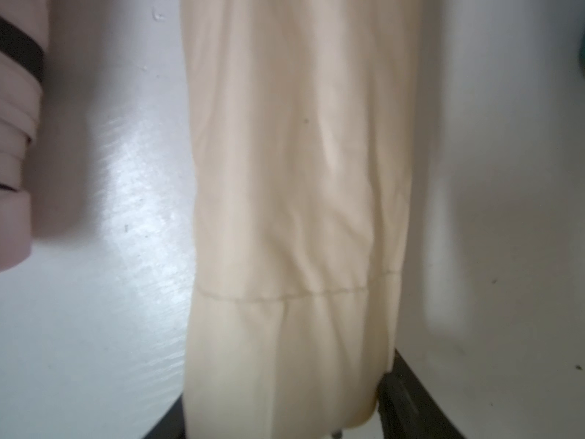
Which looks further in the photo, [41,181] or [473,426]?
[473,426]

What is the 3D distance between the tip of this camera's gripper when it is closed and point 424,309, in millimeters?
57

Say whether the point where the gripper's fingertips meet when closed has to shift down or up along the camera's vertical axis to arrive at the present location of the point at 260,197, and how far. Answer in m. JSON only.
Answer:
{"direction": "up", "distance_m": 0.054}

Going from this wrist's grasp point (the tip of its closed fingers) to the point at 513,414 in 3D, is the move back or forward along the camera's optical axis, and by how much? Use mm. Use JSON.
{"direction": "forward", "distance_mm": 23}

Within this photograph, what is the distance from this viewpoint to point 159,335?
10.6 centimetres

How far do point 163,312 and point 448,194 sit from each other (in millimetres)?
126

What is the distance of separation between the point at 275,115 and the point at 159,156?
0.057 metres

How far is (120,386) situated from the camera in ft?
0.360

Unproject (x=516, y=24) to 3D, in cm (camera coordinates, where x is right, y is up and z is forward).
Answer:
(8.7, 7.0, 8.9)

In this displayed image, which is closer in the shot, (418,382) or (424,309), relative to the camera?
(418,382)

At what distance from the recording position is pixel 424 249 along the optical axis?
10.4cm

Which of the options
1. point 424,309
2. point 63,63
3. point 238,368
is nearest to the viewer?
point 238,368

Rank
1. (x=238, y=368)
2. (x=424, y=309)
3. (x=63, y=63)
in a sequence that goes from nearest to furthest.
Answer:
1. (x=238, y=368)
2. (x=63, y=63)
3. (x=424, y=309)

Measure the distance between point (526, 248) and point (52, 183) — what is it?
194 mm

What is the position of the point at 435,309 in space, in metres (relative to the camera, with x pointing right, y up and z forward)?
(0.065, -0.038, 0.108)

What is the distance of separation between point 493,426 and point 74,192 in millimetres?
212

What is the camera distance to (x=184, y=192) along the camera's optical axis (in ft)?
0.311

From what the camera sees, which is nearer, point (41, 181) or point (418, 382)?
point (418, 382)

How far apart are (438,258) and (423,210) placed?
0.84 inches

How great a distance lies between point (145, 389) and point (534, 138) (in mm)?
192

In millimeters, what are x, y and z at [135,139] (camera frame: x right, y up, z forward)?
(-57, 27, 92)

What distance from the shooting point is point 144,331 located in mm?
105

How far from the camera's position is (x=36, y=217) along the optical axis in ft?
0.317

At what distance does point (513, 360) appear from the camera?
11.3cm

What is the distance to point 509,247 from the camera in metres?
0.104

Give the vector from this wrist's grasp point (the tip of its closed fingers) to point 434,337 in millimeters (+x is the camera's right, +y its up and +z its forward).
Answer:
(60, -2, 15)

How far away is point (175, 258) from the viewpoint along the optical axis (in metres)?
0.099
